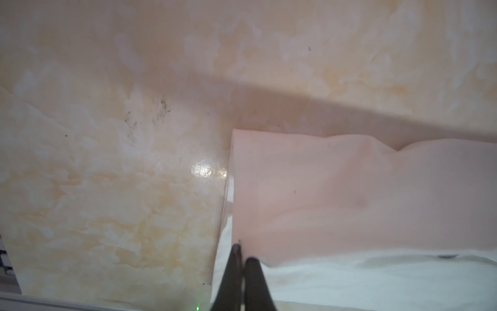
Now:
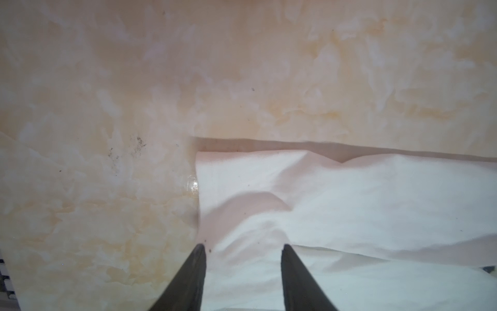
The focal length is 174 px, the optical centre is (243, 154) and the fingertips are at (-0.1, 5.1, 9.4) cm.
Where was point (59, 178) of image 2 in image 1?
[65, 144]
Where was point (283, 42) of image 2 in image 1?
out of view
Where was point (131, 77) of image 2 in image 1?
[160, 21]
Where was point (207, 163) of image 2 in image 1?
[245, 145]
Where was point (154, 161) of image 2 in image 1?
[179, 131]
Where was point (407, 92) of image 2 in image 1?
[492, 67]
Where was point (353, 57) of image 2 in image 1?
[440, 16]
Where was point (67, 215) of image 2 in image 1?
[73, 188]
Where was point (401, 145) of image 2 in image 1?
[471, 129]
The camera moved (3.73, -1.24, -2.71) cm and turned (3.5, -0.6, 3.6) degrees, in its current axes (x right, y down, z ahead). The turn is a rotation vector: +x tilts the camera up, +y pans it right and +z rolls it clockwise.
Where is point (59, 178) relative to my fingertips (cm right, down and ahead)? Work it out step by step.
Same point in image 1: (65, 144)
Lens distortion: small, but non-square pixels can throw off triangulation
Depth by eye ≈ 18.3 cm
Right of the camera ≈ -19.4 cm
Down from the camera ≈ 2.3 cm
Offset = (right, down, depth) - fingertips = (-19.4, 2.3, 18.3) - (-0.1, 5.1, 9.4) = (-19.3, -2.8, 8.9) cm
If I closed now, would that point be between the fingertips? no
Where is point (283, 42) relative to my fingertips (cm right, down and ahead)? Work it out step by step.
Same point in image 1: out of view, so can't triangulate
Depth by eye ≈ 15.0 cm
Right of the camera ≈ 3.4 cm
Down from the camera ≈ -9.0 cm
Offset = (right, down, depth) - fingertips = (3.4, -9.0, 15.0) - (-0.1, 5.1, 9.4) = (3.5, -14.1, 5.6) cm
If I closed now, would that point be between the fingertips? no
